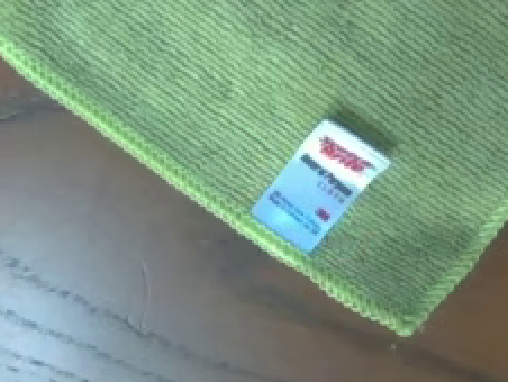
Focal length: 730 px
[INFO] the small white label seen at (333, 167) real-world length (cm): 3.4
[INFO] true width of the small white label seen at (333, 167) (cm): 2.0
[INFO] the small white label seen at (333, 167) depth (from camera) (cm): 20.4
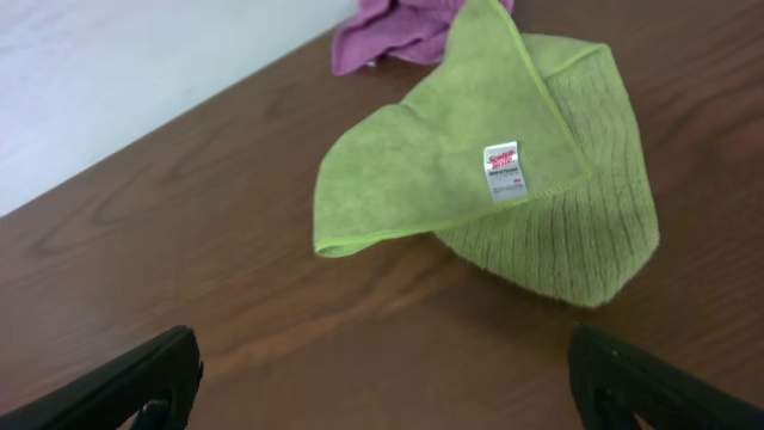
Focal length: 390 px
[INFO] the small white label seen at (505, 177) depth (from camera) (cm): 23.7
